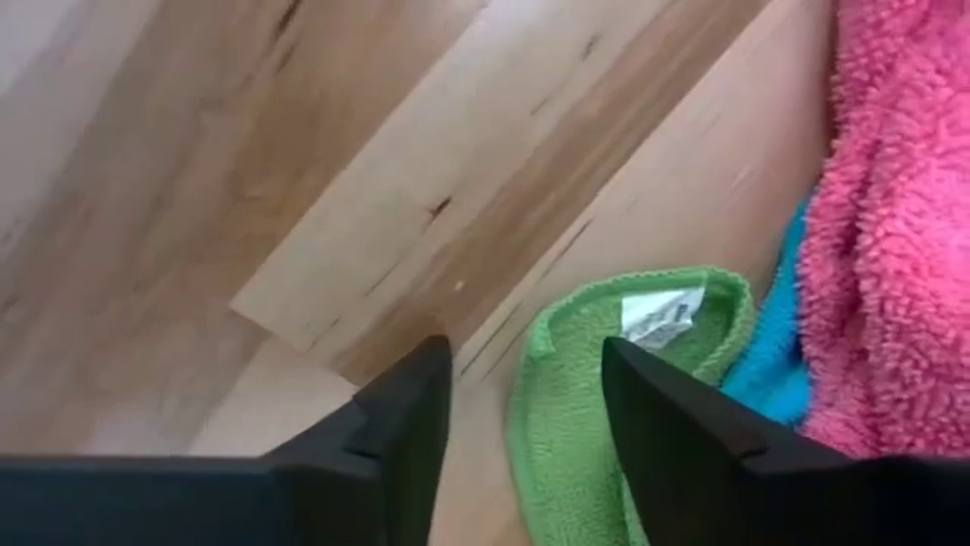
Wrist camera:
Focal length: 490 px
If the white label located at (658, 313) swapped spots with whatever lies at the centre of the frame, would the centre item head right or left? right
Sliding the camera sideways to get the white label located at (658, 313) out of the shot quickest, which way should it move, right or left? left
